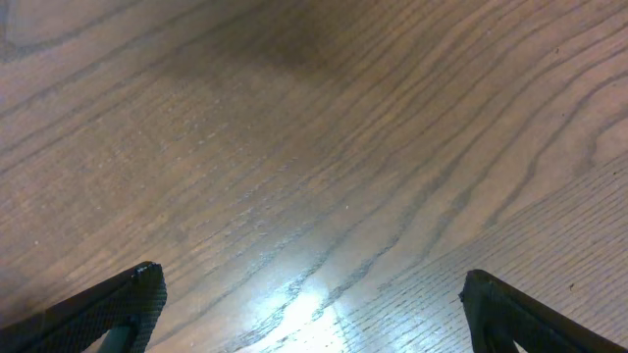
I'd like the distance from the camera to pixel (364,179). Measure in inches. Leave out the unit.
7.9

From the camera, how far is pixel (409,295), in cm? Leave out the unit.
20.9

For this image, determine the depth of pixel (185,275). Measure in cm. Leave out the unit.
20.9

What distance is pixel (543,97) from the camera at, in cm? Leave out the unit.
19.4

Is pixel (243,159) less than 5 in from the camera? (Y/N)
N

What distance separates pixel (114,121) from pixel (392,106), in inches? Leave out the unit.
6.8

